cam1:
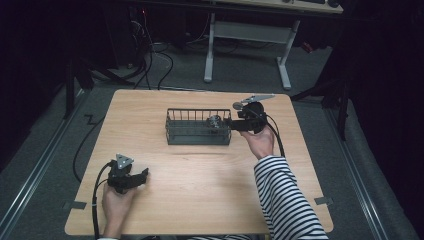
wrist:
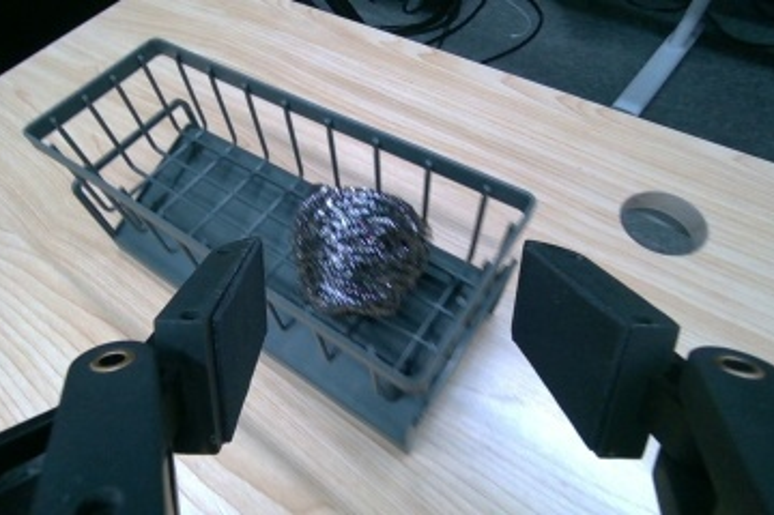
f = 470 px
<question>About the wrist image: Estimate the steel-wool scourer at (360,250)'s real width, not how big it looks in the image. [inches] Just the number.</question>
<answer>2.2</answer>
